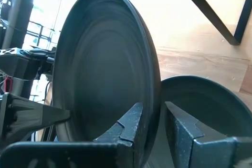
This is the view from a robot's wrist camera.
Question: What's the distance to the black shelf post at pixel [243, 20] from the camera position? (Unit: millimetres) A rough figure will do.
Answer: The range from the camera to the black shelf post at pixel [243, 20] is 212 mm.

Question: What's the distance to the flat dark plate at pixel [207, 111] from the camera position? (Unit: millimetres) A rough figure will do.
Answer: The range from the camera to the flat dark plate at pixel [207, 111] is 220 mm.

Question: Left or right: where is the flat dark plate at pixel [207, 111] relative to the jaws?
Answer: In this image, the flat dark plate at pixel [207, 111] sits on the gripper's right.

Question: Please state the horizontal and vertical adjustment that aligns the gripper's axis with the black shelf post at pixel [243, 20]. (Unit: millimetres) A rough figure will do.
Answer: Aligning the claw with the black shelf post at pixel [243, 20] in the gripper frame takes 134 mm right and 62 mm up.

